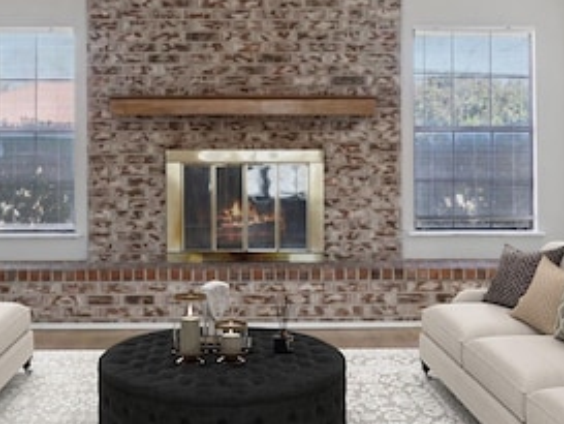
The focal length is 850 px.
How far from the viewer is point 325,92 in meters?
7.02

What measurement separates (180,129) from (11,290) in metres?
1.84

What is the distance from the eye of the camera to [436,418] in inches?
175

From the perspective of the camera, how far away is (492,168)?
7403mm

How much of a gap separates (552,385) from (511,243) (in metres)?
3.83

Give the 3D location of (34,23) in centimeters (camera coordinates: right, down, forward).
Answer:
(-209, -158, 699)

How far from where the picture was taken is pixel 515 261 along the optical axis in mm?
4919

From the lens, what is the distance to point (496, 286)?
4.96 metres

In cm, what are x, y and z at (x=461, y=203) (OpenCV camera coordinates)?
(154, -8, 738)

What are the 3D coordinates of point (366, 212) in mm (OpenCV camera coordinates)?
(701, -6, 7135)

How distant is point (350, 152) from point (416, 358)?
2.06 m

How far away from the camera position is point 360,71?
7.04 m

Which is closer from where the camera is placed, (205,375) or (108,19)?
(205,375)

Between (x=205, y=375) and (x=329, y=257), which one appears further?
(x=329, y=257)

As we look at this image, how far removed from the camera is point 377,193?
7129 mm

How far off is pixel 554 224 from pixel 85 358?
410 centimetres

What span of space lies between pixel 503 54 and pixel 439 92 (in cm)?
65

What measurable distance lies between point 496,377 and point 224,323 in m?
1.27

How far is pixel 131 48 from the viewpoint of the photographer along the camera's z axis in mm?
6908

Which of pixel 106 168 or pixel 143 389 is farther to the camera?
pixel 106 168

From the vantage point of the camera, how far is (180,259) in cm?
693
